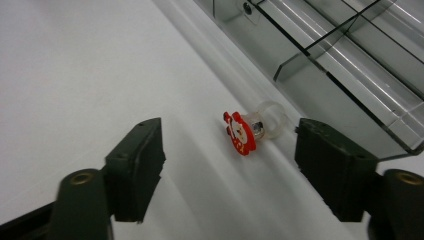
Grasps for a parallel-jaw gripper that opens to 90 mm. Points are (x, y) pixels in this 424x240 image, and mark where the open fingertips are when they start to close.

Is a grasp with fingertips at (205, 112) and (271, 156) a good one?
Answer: Yes

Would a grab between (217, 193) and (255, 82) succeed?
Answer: No

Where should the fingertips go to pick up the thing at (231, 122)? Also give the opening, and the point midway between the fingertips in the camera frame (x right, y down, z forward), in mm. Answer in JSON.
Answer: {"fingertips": [[207, 86], [273, 188]], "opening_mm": 69, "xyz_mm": [15, 8, 122]}

